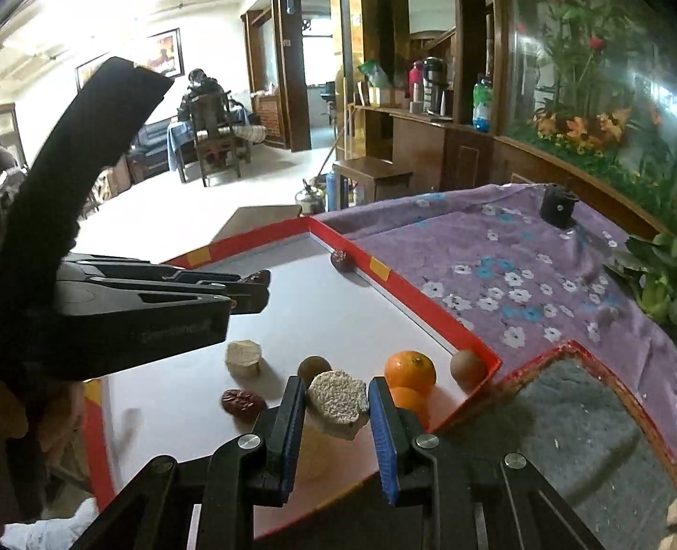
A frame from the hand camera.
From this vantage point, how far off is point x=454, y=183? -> ~56.3 inches
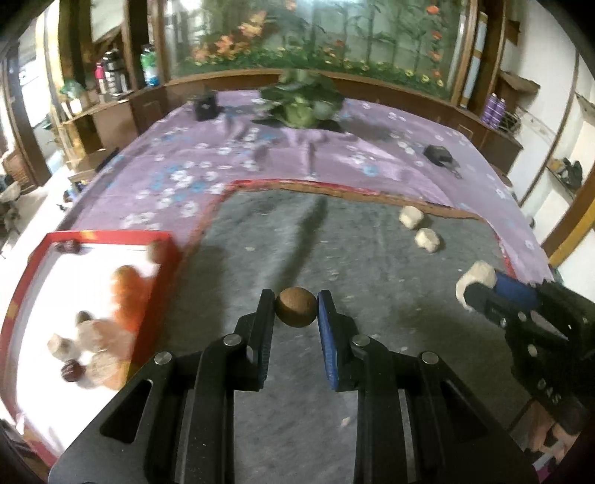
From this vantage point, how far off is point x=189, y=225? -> ~9.4 inches
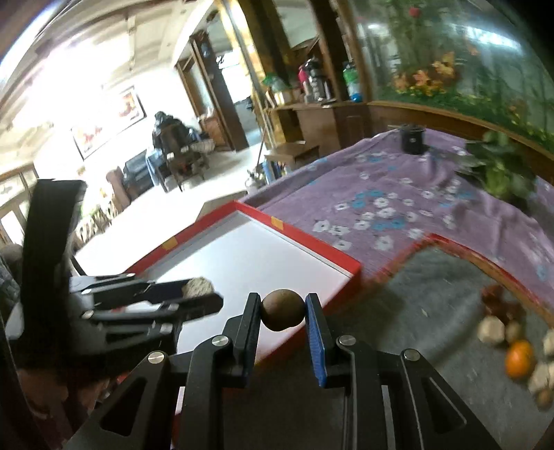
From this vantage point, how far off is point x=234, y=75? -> ~125.6 inches
